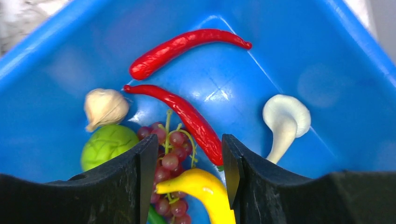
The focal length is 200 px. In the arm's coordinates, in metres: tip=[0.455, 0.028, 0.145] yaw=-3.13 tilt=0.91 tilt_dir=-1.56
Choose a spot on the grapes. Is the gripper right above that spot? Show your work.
Grapes: pixel (170, 159)
Where the gripper would land: (192, 131)
Error right in the image ≈ -0.024 m
Error up in the image ≈ -0.031 m
Image right, in the arm's axes = (cos(yaw), sin(yaw)) = (cos(-3.13), sin(-3.13)) = (-1.000, -0.012)
Image up, in the arm's axes = (-sin(yaw), cos(yaw)) = (0.012, -1.000)
Move = error right · image right + error up · image up = -0.024 · (-1.000, -0.012) + (-0.031) · (0.012, -1.000) = (0.024, 0.031) m
Target = tip + move = (0.455, 0.028) + (0.024, 0.031) = (0.479, 0.059) m
Length of the move = √(0.024² + 0.031²) = 0.039 m
Lined up (within 0.02 m)? 0.039 ≥ 0.02, so no
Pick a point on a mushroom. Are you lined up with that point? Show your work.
Mushroom: pixel (285, 119)
Where the gripper would land: (192, 131)
Error right in the image ≈ 0.115 m
Error up in the image ≈ 0.013 m
Image right, in the arm's axes = (cos(yaw), sin(yaw)) = (cos(-3.13), sin(-3.13)) = (-1.000, -0.012)
Image up, in the arm's axes = (-sin(yaw), cos(yaw)) = (0.012, -1.000)
Move = error right · image right + error up · image up = 0.115 · (-1.000, -0.012) + 0.013 · (0.012, -1.000) = (-0.115, -0.014) m
Target = tip + move = (0.455, 0.028) + (-0.115, -0.014) = (0.340, 0.014) m
Length of the move = √((-0.115)² + (-0.014)²) = 0.116 m
Lined up (within 0.02 m)? 0.116 ≥ 0.02, so no
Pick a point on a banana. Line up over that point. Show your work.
Banana: pixel (205, 187)
Where the gripper would land: (192, 131)
Error right in the image ≈ 0.015 m
Error up in the image ≈ -0.063 m
Image right, in the arm's axes = (cos(yaw), sin(yaw)) = (cos(-3.13), sin(-3.13)) = (-1.000, -0.012)
Image up, in the arm's axes = (-sin(yaw), cos(yaw)) = (0.012, -1.000)
Move = error right · image right + error up · image up = 0.015 · (-1.000, -0.012) + (-0.063) · (0.012, -1.000) = (-0.016, 0.063) m
Target = tip + move = (0.455, 0.028) + (-0.016, 0.063) = (0.439, 0.091) m
Length of the move = √((-0.016)² + 0.063²) = 0.065 m
Lined up before moving (within 0.02 m)? 0.065 ≥ 0.02, so no
